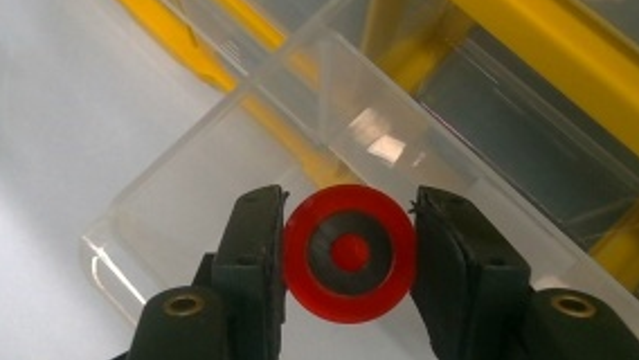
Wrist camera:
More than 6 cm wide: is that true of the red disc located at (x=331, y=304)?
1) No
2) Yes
1)

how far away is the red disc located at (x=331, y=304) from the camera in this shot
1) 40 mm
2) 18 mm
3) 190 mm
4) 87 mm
4)

